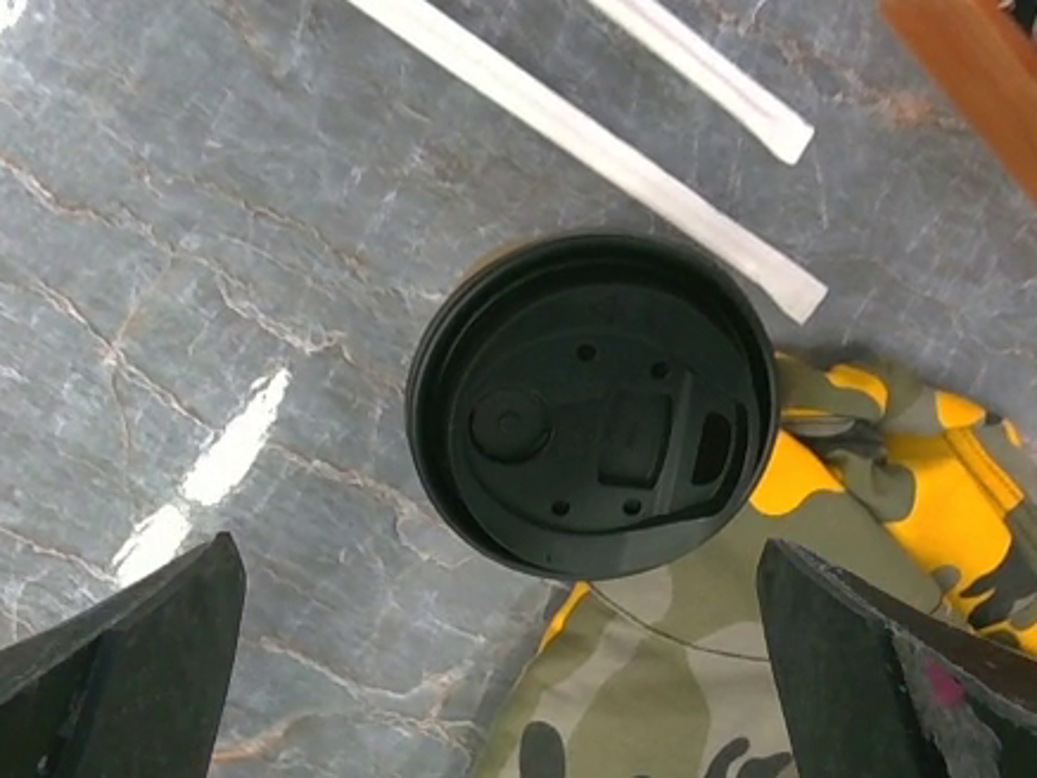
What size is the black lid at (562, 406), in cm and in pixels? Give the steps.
Real span ≈ 8.7 cm
Endpoints: (406, 406), (777, 406)
Span in the image = 777 − 406 = 371 px
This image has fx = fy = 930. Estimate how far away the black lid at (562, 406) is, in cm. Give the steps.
Depth = focal length × real span ÷ span in the image = 930 × 8.7 ÷ 371 = 21.8 cm
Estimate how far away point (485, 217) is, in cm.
29.6
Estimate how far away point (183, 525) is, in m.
0.318
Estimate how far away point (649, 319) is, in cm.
20.5
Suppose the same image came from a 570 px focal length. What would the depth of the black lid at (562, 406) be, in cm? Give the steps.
Depth = focal length × real span ÷ span in the image = 570 × 8.7 ÷ 371 = 13.4 cm
